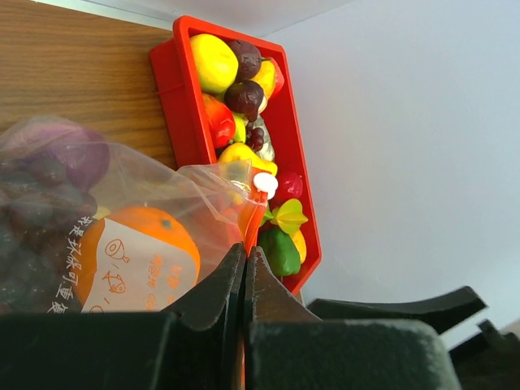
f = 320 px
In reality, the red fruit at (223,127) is 3.4 cm wide.
